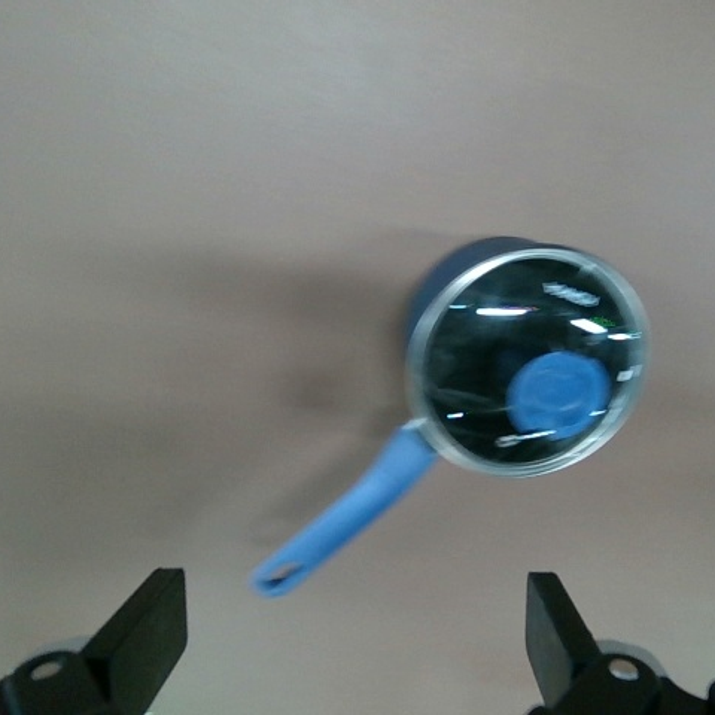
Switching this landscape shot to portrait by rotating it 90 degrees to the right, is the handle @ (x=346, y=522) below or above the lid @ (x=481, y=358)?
Above.
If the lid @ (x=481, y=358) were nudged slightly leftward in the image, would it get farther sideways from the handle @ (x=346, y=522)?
No.
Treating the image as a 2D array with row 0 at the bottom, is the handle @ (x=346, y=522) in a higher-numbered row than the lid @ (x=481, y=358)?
No.
